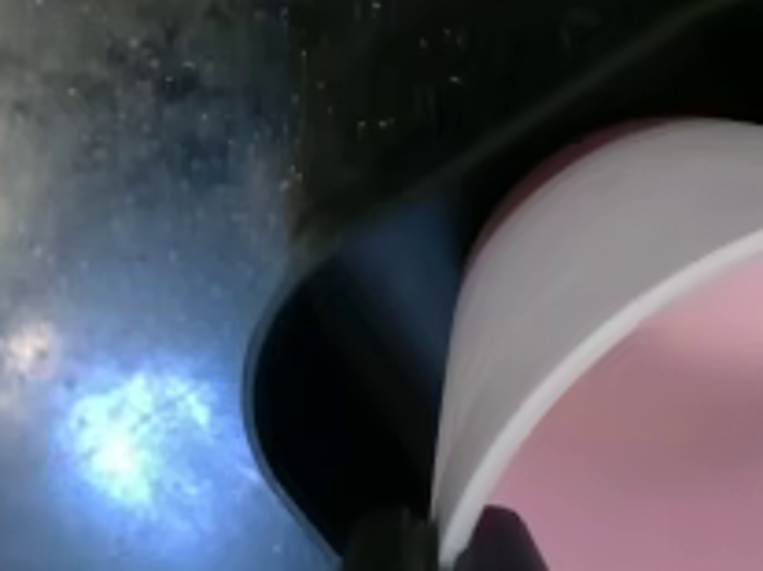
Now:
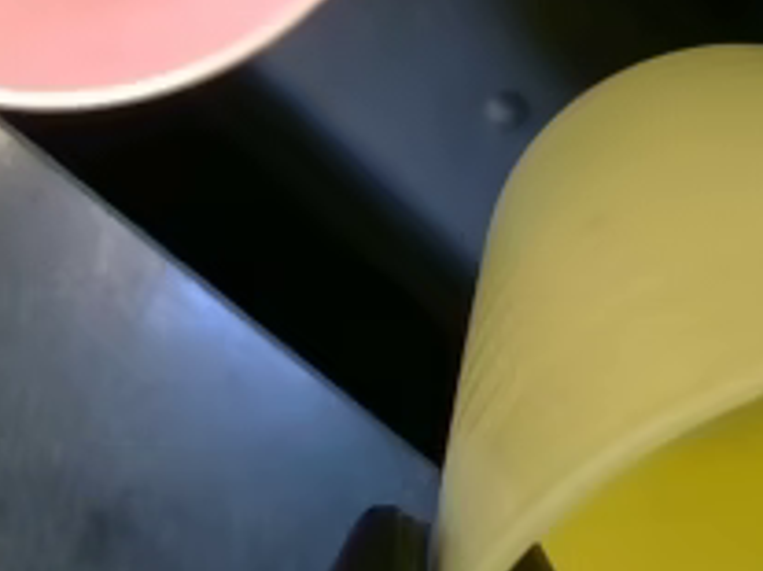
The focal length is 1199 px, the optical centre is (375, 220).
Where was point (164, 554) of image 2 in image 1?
out of view
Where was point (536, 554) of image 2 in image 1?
on the gripper
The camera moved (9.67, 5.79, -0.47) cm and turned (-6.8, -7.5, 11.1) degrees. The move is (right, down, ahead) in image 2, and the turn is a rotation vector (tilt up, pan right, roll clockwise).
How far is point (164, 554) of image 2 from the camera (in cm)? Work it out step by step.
Same point in image 1: out of view, so can't triangulate
Depth ≈ 23.8 cm
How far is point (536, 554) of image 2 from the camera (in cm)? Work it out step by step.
Same point in image 1: it moves with the camera, so can't triangulate
Depth ≈ 8.9 cm
